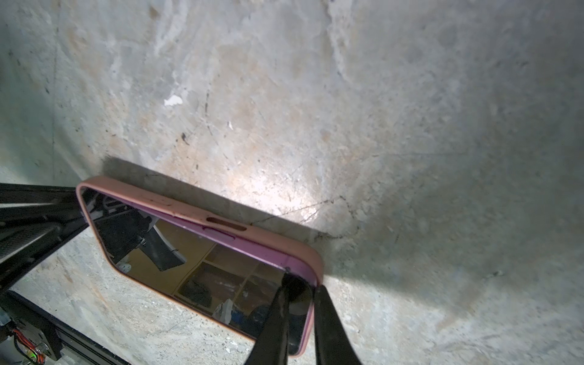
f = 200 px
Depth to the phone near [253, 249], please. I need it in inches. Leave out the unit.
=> 3.7
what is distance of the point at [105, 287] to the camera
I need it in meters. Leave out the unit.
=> 0.186
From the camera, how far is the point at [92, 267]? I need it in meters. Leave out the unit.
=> 0.181
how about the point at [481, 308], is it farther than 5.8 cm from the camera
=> yes
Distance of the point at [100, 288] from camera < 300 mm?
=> yes
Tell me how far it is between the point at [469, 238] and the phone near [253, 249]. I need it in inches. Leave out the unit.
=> 3.5
